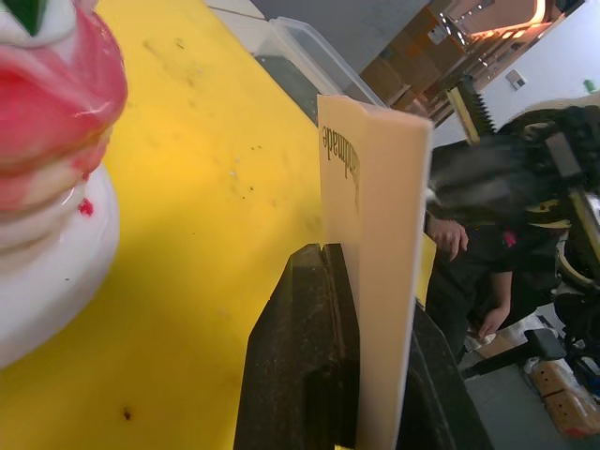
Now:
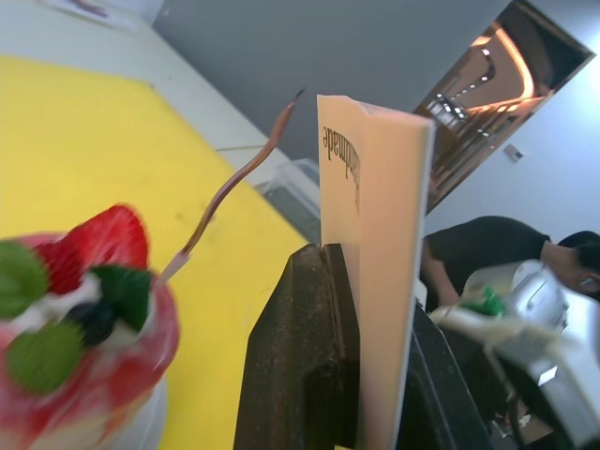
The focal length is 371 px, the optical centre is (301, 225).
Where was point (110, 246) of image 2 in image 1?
out of view
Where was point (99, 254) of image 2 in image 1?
out of view
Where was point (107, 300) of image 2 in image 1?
out of view
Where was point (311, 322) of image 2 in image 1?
on the gripper
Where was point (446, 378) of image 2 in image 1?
on the gripper
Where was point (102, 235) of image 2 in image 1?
out of view
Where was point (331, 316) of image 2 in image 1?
on the gripper
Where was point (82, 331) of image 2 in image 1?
out of view
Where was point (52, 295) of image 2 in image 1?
out of view
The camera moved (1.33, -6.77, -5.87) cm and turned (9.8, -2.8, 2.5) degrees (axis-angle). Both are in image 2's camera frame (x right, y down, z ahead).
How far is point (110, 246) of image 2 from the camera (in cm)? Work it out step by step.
Same point in image 1: out of view, so can't triangulate
Depth by eye ~ 14.4 cm
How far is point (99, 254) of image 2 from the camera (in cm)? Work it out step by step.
Same point in image 1: out of view, so can't triangulate
Depth by eye ~ 14.0 cm
